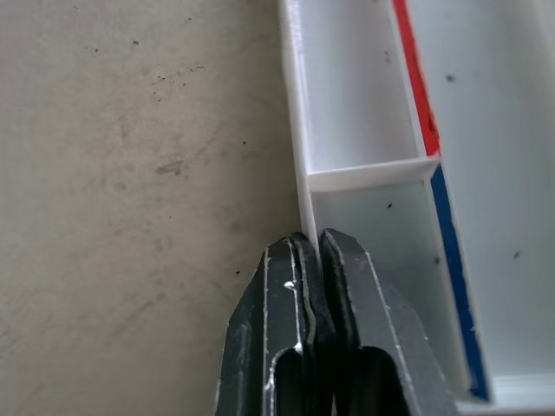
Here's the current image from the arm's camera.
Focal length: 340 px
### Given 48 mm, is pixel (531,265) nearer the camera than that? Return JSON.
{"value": false}

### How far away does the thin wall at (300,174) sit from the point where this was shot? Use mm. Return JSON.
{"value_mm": 104}

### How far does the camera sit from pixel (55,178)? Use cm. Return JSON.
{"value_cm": 11.2}

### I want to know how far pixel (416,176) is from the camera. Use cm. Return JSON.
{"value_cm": 10.2}

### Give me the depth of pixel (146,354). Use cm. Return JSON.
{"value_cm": 9.5}

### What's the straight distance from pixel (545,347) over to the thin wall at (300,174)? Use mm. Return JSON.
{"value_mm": 80}

